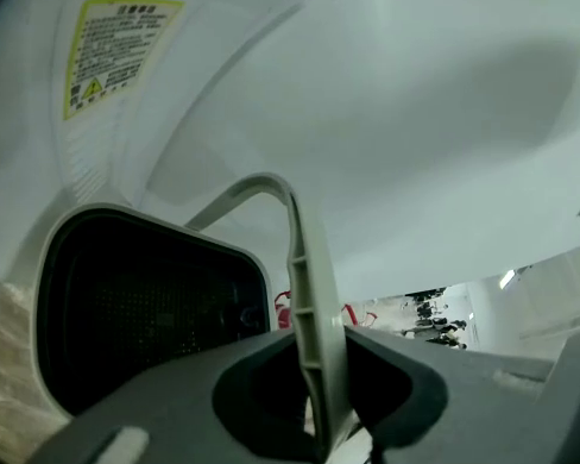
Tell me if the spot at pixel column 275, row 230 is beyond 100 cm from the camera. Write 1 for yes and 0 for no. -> 0
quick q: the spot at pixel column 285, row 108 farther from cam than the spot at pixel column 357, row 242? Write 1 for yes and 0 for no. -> 0
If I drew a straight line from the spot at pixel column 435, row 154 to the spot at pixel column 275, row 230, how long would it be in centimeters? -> 38.1
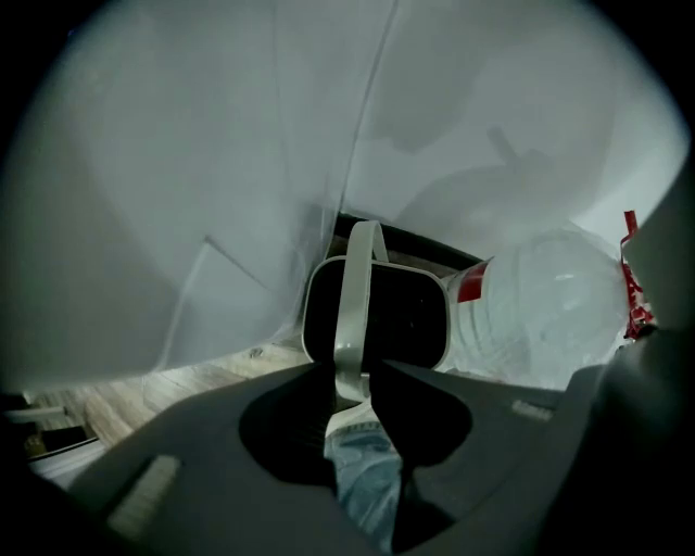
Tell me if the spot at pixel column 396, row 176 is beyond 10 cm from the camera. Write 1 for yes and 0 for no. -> 1
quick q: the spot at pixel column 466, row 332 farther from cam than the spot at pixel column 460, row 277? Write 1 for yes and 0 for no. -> 0
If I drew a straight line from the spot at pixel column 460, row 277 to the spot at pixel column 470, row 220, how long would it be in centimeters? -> 13.8
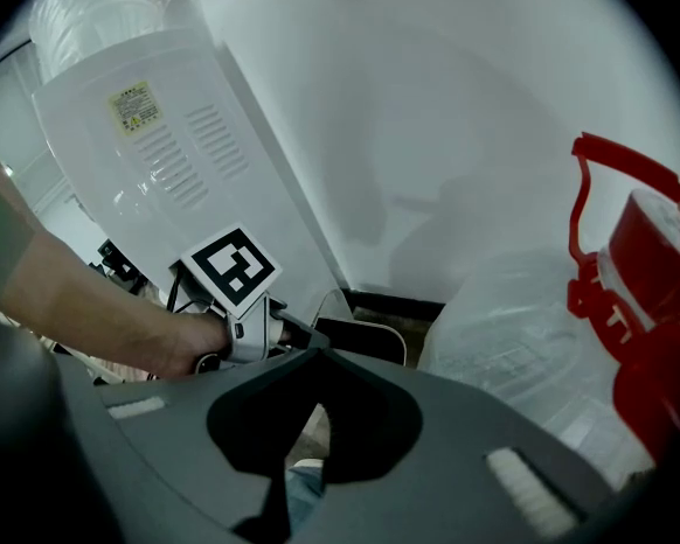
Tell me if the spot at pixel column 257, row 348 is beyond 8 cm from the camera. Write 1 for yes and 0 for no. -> 1
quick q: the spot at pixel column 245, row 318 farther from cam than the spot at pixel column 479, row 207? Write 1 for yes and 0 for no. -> 0
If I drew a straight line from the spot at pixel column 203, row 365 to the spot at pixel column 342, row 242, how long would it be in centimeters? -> 34.9
